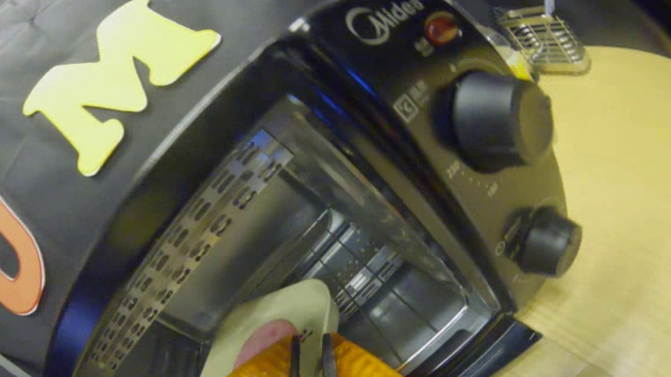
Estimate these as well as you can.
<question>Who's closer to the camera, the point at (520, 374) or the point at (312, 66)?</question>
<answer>The point at (312, 66).</answer>
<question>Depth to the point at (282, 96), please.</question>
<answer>2.8 inches.</answer>
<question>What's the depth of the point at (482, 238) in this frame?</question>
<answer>3.7 inches.</answer>
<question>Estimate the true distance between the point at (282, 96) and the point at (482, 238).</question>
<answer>3.4 inches.</answer>
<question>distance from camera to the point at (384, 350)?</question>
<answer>6.0 inches.</answer>
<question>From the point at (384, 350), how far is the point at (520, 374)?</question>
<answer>3.7 inches.</answer>
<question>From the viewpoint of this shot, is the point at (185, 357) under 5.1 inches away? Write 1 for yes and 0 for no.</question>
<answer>0</answer>
